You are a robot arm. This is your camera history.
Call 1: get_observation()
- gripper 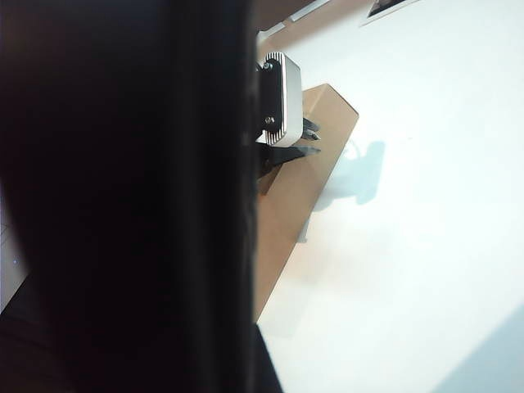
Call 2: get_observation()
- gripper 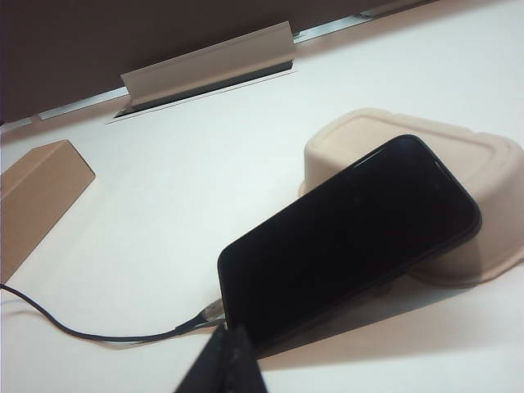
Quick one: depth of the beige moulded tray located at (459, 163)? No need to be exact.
The beige moulded tray located at (459, 163) sits about 24 cm away.
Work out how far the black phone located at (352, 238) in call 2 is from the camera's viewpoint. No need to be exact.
Approximately 22 cm.
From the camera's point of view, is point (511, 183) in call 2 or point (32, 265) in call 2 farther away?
It's point (32, 265) in call 2.
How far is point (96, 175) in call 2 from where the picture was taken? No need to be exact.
It's 55 cm away.
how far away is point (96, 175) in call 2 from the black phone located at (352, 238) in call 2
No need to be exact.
I get 45 cm.
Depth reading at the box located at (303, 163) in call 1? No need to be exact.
Around 44 cm.
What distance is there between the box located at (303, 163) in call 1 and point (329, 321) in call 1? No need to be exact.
Around 18 cm.
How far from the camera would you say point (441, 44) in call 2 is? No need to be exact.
I'd say 52 cm.
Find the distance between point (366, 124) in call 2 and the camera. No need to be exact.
Roughly 31 cm.
